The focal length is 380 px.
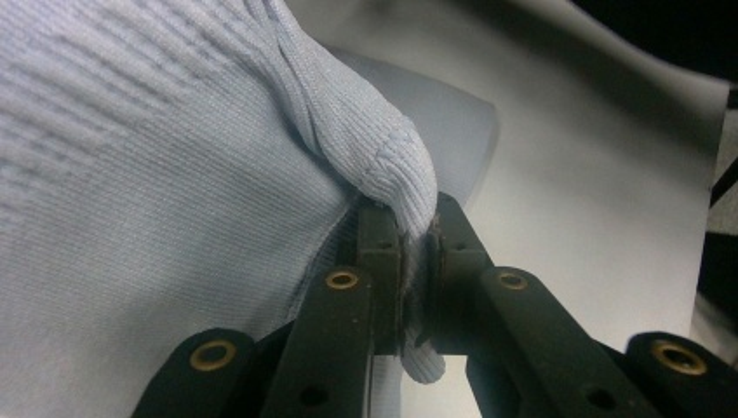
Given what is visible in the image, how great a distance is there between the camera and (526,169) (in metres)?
0.17

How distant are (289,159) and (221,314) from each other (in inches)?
2.06

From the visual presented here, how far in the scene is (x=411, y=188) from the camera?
9.3 cm

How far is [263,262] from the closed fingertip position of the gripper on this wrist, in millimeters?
45

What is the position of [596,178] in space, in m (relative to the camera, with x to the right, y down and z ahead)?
(0.109, -0.014, 0.178)

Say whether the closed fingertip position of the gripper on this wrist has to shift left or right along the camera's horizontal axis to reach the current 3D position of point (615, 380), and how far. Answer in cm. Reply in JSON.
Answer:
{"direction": "right", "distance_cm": 2.2}

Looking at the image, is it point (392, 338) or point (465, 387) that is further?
point (465, 387)

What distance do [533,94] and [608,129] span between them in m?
0.04

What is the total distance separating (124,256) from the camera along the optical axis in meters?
0.10

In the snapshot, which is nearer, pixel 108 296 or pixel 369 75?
pixel 108 296

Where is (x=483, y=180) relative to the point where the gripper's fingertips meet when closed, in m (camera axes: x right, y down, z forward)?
(0.041, -0.019, 0.057)

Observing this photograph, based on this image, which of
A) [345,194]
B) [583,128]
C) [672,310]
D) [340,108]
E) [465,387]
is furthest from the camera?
[583,128]

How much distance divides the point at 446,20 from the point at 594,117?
0.294ft

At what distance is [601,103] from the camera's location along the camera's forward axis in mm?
191

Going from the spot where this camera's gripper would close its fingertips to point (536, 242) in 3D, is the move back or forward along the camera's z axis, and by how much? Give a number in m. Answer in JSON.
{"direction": "forward", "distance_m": 0.051}

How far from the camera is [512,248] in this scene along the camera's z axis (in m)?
0.16

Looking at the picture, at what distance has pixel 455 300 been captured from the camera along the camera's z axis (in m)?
0.08

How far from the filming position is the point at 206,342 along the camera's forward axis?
0.203 ft

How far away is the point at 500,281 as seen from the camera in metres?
0.07

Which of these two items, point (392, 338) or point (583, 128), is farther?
point (583, 128)

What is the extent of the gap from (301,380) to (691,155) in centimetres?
22.8

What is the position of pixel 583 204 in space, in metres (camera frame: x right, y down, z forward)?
(0.100, -0.002, 0.173)

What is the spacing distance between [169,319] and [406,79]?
137 mm

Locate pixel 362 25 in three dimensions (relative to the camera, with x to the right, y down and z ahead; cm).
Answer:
(-0.2, -9.0, 18.5)

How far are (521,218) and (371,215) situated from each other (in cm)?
9.7

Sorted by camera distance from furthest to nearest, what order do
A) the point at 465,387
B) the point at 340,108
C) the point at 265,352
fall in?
the point at 465,387 → the point at 340,108 → the point at 265,352

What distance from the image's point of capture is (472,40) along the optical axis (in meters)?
0.19
